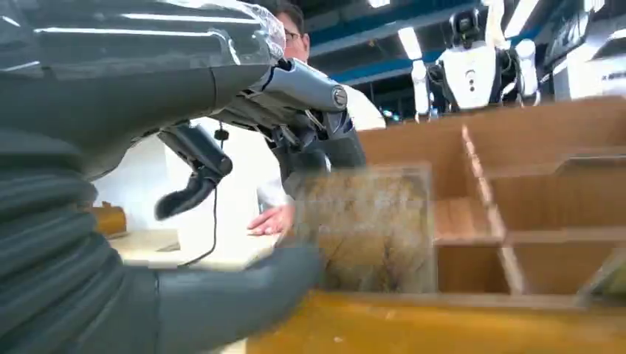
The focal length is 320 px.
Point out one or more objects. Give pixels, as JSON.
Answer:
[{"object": "blurred patterned card", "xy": [369, 228]}, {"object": "box wall", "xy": [443, 324]}]

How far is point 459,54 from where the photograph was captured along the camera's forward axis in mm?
1087

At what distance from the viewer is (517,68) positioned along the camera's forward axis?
1.033 metres
